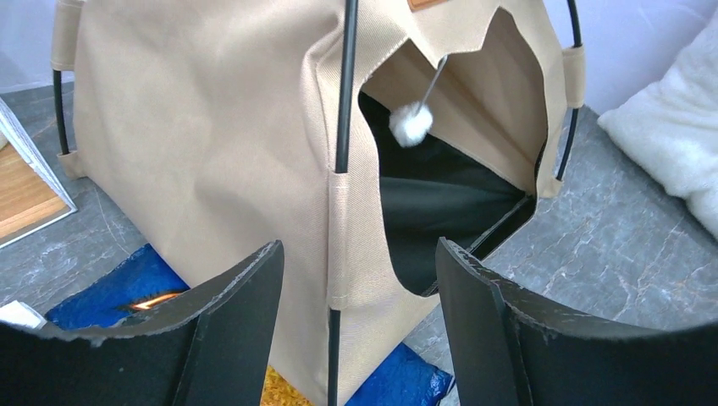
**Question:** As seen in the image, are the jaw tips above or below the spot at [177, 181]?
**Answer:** Below

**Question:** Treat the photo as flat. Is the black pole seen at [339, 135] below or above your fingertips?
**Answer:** Above

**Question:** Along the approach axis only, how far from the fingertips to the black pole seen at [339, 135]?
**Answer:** 54 millimeters

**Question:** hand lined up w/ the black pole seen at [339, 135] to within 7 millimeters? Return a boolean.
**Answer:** False

